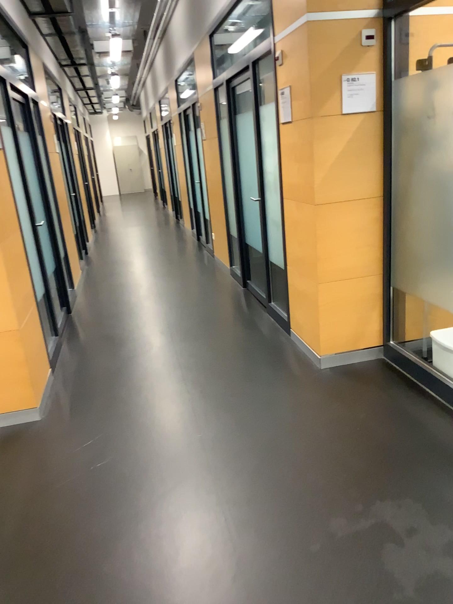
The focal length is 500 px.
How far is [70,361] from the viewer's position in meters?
3.80

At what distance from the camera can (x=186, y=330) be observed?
4.21m

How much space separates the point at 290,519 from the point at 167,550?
50 centimetres

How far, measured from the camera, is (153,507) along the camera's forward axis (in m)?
2.16

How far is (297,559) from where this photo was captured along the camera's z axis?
182 centimetres

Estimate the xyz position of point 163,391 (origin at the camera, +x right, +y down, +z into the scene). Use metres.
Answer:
(-0.40, 0.62, 3.20)

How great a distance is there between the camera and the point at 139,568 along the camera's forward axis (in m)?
1.84

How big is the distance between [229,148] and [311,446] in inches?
131

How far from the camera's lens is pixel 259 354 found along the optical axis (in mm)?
3658

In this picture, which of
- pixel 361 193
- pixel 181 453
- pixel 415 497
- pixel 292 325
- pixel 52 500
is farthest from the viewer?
pixel 292 325

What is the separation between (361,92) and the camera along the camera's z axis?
2.89 m

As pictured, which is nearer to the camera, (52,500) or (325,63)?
(52,500)

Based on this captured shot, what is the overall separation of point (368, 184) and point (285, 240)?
0.62 meters

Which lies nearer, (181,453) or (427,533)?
(427,533)

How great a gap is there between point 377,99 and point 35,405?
2.74 metres

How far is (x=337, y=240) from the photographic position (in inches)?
123

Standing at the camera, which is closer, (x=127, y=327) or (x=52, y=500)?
(x=52, y=500)

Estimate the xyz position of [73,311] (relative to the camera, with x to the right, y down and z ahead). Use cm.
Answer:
(-152, 16, 498)

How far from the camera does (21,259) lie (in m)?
3.04

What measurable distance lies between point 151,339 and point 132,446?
59.1 inches

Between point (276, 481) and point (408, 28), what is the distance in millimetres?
2606

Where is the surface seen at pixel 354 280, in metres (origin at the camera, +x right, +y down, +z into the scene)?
(0.83, -0.09, 3.22)

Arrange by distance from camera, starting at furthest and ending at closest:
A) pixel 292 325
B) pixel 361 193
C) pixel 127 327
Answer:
pixel 127 327
pixel 292 325
pixel 361 193
